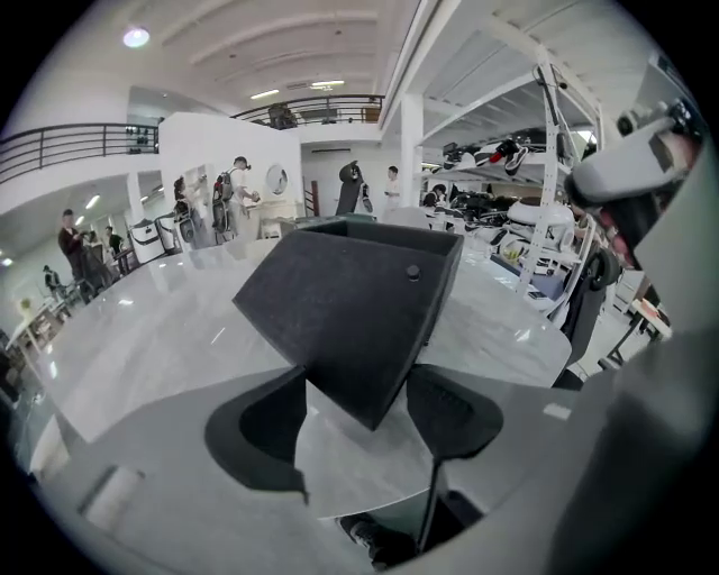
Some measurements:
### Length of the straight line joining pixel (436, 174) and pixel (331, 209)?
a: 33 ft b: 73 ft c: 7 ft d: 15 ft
d

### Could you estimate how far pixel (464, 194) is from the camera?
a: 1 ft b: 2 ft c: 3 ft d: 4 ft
d

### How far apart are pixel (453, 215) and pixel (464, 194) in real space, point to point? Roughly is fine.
1 ft.

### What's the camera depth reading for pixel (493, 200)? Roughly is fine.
3 ft.

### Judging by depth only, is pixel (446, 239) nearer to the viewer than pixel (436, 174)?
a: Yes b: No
a

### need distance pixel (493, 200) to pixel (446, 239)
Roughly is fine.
4 ft.

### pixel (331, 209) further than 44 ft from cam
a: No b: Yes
a

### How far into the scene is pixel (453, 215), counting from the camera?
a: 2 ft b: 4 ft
b

